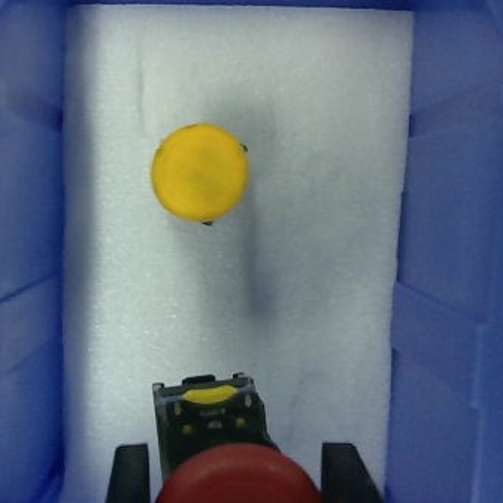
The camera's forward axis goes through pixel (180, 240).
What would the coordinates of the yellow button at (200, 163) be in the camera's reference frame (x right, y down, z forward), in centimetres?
(0.8, -3.0, 27.1)
